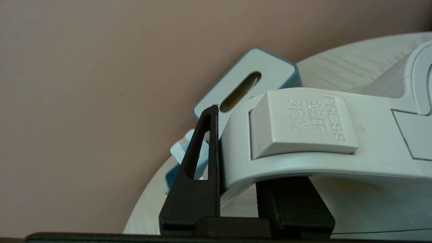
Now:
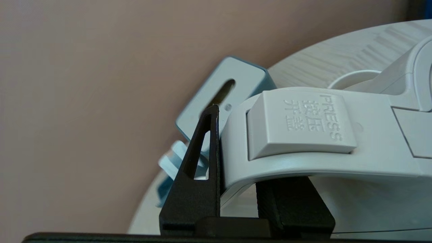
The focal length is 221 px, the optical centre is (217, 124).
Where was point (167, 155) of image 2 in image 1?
[179, 142]
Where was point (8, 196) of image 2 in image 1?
[16, 166]
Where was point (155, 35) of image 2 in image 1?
[186, 16]
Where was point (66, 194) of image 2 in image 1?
[73, 171]
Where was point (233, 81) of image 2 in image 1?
[258, 73]
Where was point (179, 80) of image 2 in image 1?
[202, 67]
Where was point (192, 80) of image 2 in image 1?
[215, 68]
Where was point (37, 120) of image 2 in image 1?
[55, 91]
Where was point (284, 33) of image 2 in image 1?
[312, 31]
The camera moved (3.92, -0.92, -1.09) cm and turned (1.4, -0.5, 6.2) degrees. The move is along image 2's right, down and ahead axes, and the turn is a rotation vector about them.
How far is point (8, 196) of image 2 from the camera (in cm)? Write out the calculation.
In image 1: (16, 166)
Lens distortion: small
Without the rotation = (16, 166) rotated by (-1.4, 0.5, -6.2) degrees = (24, 193)
Shift in x = 24 - 8 = 16 px
Pixels from centre = 24 - 217 = -193 px
Depth = (focal length · move right - pixels from centre · move ahead) / shift = (221 · 3.92 - (-193) · (-1.09)) / 16 = (866.32 - 210.37) / 16 = 655.95 / 16 = 41.0 cm
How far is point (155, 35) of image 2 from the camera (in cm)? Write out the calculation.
In image 1: (186, 16)
Lens distortion: small
Without the rotation = (186, 16) rotated by (-1.4, 0.5, -6.2) degrees = (177, 27)
Shift in x = 177 - 155 = 22 px
Pixels from centre = 177 - 217 = -40 px
Depth = (focal length · move right - pixels from centre · move ahead) / shift = (221 · 3.92 - (-40) · (-1.09)) / 22 = (866.32 - 43.6) / 22 = 822.72 / 22 = 37.4 cm
